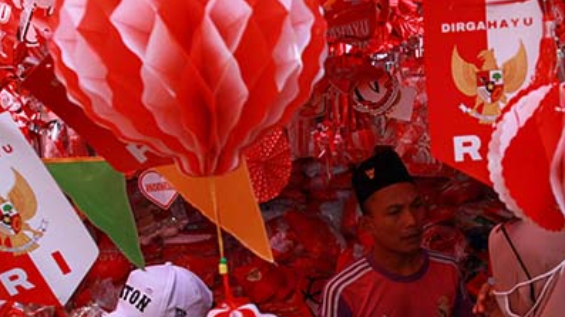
The camera sees the white baseball cap at 154,303 at a depth of 162.8 cm.
The depth of the red and white banner at 2,213 is 121.6 cm.
The z-distance from the camera to the crepe paper garland at 187,40 is 87.3 cm.
The depth of pixel 113,34 is 86.4 cm.
The distance from the camera to pixel 212,95 is 87.2 cm.
The picture puts pixel 174,138 at a depth of 88.7 cm.
The camera sees pixel 182,125 at a depth of 87.6 cm.
